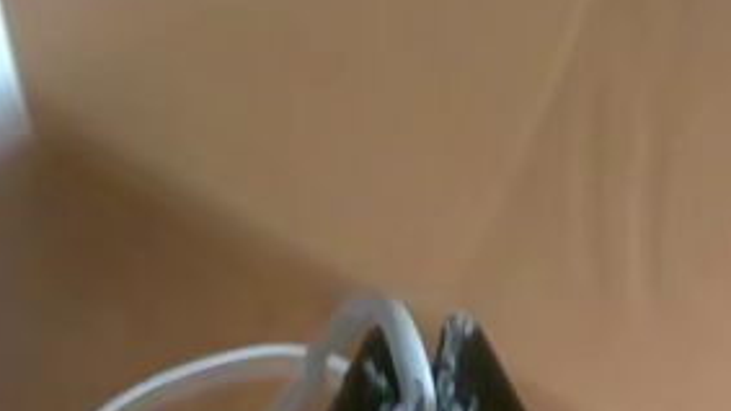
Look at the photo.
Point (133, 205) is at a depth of sixty-seven centimetres.
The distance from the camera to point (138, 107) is sixty-five centimetres.
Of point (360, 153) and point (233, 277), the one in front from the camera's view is point (360, 153).
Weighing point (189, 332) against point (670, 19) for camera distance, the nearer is point (670, 19).
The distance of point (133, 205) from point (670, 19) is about forty-five centimetres.
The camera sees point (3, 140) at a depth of sixty-nine centimetres.
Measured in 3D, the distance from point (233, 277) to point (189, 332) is five centimetres.
